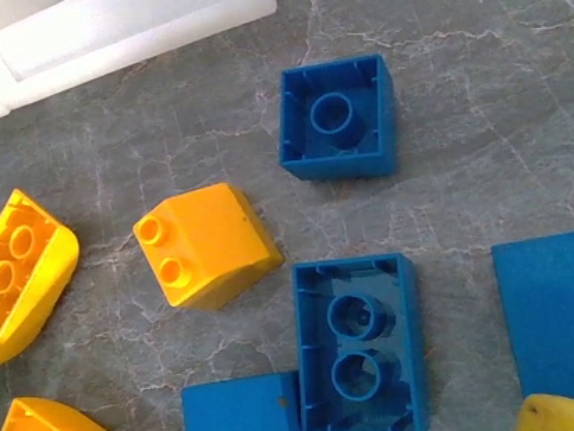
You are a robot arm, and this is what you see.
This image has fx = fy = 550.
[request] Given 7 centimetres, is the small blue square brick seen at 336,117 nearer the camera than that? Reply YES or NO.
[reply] NO
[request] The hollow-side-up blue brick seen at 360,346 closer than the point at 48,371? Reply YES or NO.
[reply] YES
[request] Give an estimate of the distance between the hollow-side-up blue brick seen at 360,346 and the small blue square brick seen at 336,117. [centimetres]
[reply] 7.0
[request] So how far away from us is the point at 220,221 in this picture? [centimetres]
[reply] 17.6
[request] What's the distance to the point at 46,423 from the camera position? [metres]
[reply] 0.181
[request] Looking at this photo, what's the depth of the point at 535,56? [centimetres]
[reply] 17.0
